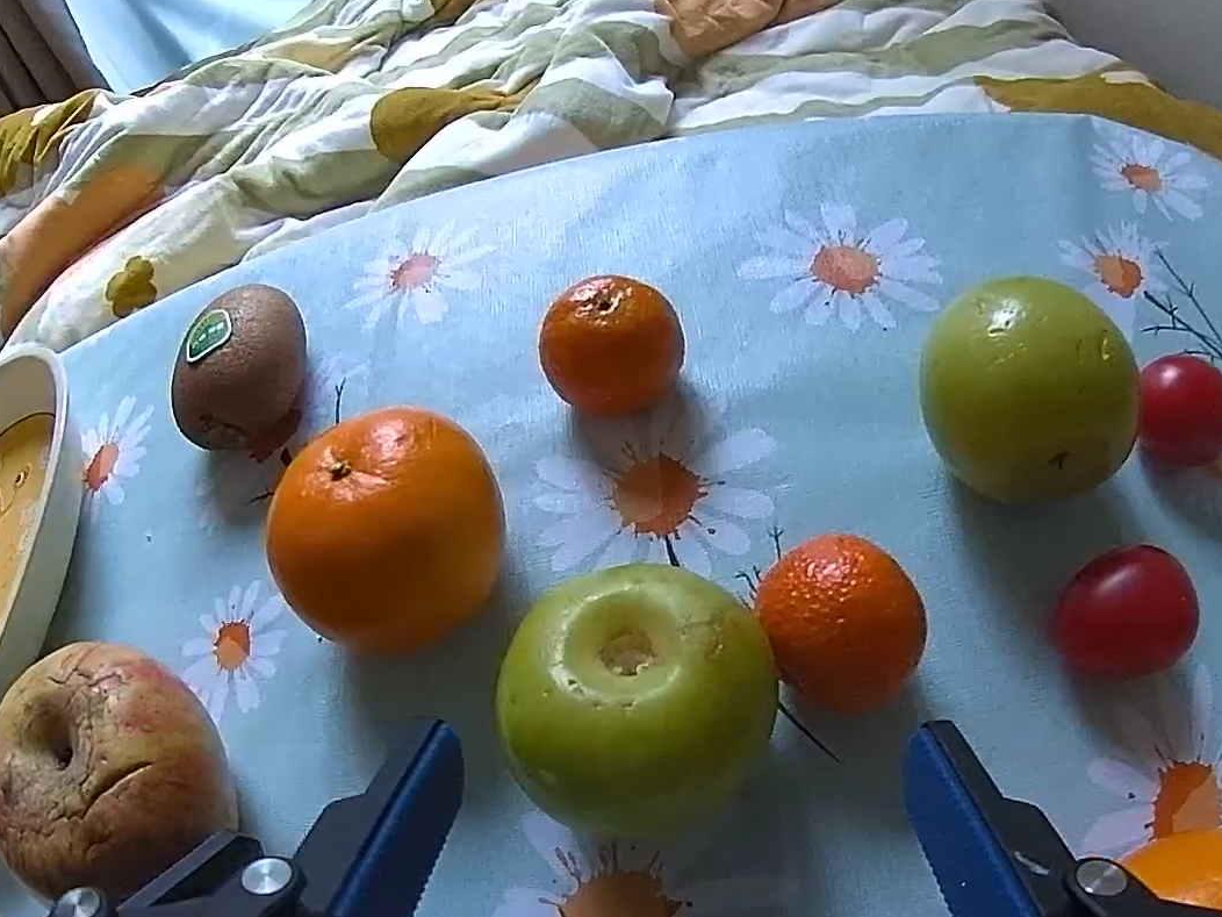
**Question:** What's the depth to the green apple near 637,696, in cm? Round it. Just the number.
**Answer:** 11

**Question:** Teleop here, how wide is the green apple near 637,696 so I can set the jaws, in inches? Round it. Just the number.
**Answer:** 2

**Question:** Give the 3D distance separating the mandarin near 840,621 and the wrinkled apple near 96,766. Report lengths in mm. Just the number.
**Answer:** 153

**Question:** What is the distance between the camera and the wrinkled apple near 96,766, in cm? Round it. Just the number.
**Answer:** 11

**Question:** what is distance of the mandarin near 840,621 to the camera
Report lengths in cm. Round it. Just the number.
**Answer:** 13

